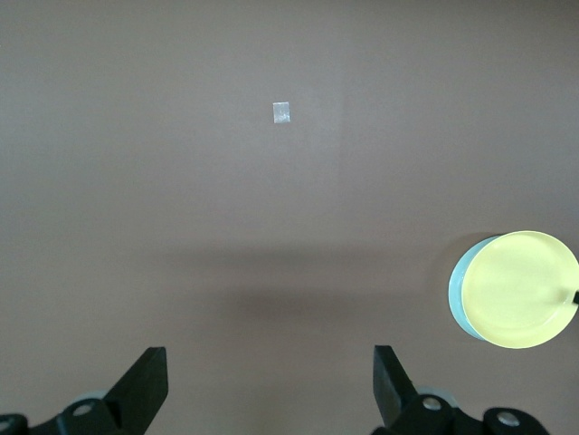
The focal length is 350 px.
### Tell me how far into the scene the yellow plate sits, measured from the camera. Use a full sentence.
The photo places the yellow plate at a depth of 54.7 cm.

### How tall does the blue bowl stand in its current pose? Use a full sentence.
As it sits, the blue bowl is 2.0 cm tall.

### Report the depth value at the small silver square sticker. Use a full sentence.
The distance between the lens and the small silver square sticker is 52.3 cm.

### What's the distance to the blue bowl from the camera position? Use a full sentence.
The camera's distance to the blue bowl comes out to 54.8 cm.

